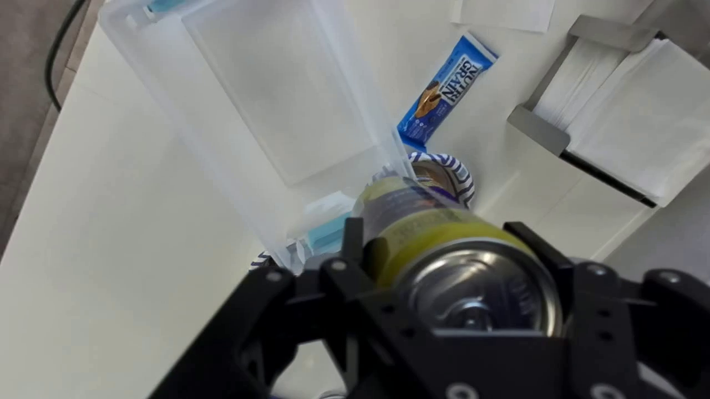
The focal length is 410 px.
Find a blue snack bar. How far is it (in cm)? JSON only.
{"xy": [472, 59], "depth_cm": 44.8}
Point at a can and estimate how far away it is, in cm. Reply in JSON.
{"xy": [464, 272], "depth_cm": 12.8}
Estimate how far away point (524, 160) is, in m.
0.544
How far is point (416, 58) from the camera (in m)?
0.450
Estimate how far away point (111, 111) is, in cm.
42.4
